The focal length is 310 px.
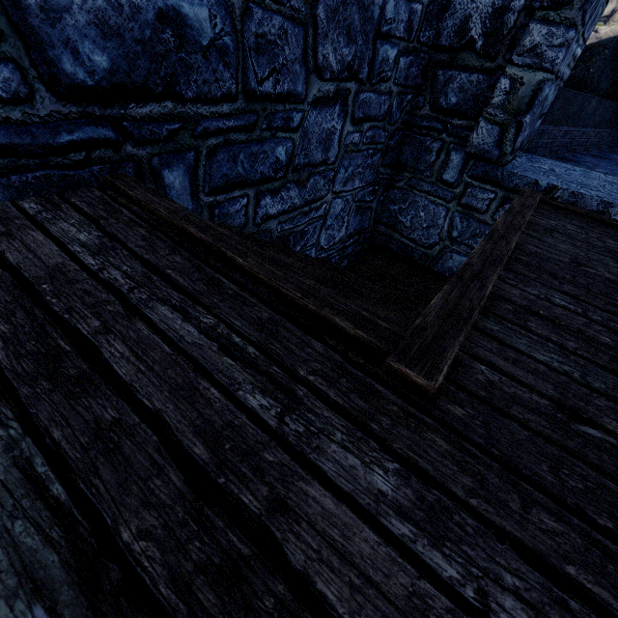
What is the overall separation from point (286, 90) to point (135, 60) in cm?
132

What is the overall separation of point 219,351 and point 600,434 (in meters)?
1.27

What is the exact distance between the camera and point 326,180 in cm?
388

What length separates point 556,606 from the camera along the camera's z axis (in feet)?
2.12

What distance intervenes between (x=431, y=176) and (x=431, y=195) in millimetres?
291

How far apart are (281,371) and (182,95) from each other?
2.05 meters

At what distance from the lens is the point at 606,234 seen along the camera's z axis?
2.67 m

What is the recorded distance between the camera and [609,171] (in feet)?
19.6

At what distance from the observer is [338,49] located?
2926 millimetres

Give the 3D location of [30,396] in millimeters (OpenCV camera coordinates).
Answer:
(-714, 224, 792)

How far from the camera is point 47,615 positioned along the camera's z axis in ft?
1.72

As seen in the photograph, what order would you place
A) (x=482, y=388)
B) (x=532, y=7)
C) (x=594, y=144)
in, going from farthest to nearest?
(x=594, y=144) > (x=532, y=7) > (x=482, y=388)

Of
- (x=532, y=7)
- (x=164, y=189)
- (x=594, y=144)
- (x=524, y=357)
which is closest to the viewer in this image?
(x=524, y=357)

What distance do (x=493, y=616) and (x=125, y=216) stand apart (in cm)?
191

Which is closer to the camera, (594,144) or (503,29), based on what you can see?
(503,29)

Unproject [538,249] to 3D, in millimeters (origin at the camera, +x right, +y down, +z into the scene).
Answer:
(1590, -412, 2143)

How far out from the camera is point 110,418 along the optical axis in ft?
2.58

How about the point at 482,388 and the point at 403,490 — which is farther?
the point at 482,388

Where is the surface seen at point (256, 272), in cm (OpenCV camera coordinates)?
(-22, -15, 131)

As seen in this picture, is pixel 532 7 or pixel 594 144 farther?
pixel 594 144

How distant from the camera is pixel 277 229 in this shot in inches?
141

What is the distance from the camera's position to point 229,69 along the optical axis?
219cm

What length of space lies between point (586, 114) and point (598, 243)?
20.0 feet
